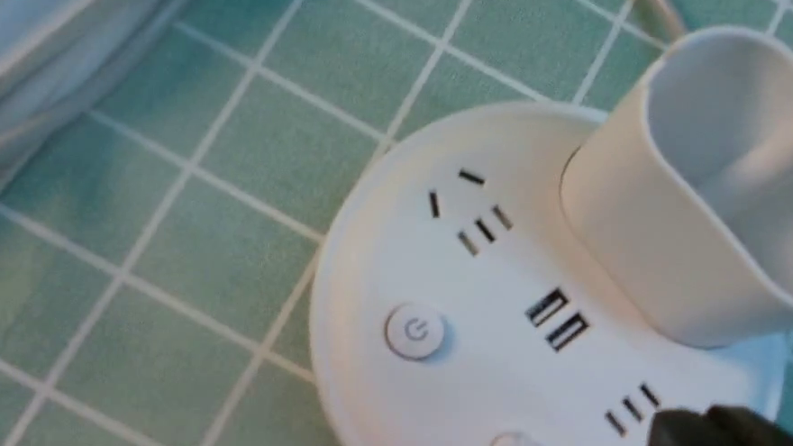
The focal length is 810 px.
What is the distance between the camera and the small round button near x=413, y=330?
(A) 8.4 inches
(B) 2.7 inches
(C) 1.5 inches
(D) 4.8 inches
A

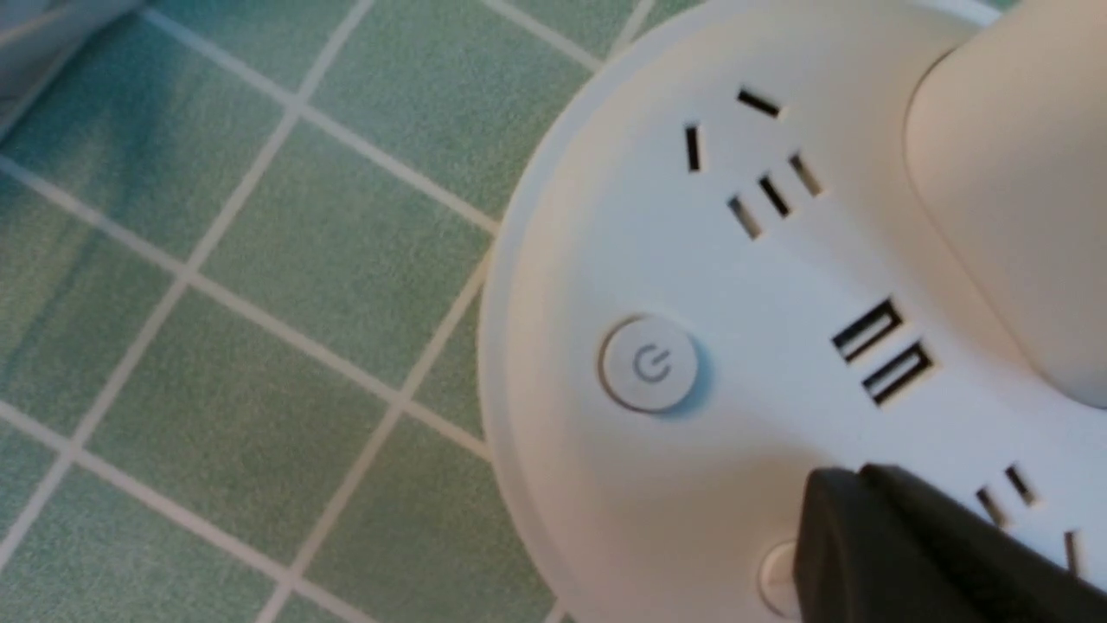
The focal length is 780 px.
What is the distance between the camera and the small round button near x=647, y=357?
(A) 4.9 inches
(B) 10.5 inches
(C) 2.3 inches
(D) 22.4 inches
A

